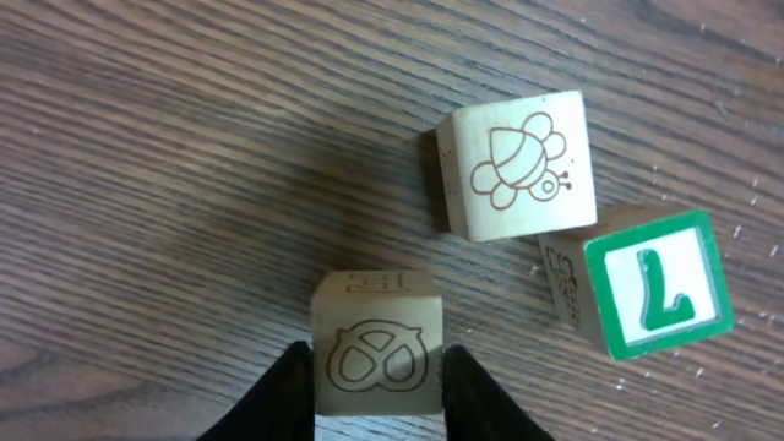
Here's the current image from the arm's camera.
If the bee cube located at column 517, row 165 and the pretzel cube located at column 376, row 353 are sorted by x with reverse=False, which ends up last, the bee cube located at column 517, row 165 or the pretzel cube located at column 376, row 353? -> the bee cube
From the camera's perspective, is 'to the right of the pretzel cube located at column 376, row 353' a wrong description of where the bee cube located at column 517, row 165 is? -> no
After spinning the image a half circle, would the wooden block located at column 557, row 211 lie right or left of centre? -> left
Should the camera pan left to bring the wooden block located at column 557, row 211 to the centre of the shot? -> no
